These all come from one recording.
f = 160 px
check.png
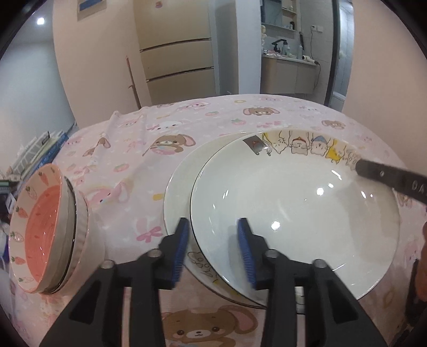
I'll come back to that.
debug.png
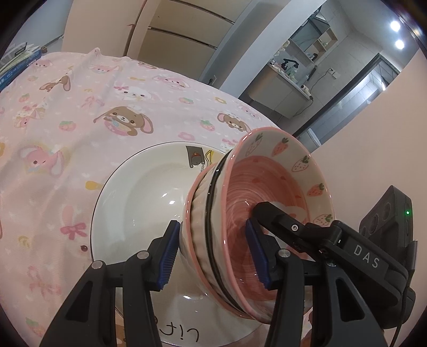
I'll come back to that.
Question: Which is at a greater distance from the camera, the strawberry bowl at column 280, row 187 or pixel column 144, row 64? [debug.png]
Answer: Pixel column 144, row 64.

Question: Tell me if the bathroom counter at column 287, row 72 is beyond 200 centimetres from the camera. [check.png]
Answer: No.

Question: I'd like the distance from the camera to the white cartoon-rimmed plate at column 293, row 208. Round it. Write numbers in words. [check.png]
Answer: Fifteen centimetres.

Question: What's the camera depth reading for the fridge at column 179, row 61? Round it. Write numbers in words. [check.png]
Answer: Ninety-one centimetres.

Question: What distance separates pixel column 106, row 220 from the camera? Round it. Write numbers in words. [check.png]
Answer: Seventeen centimetres.

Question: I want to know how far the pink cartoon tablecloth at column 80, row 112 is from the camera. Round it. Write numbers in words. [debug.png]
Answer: Seventeen centimetres.

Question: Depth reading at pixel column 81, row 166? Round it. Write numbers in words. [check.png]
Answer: Twenty-six centimetres.

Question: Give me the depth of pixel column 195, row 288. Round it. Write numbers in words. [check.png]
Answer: Twelve centimetres.

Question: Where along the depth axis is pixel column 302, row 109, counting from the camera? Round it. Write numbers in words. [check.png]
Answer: Thirty-nine centimetres.

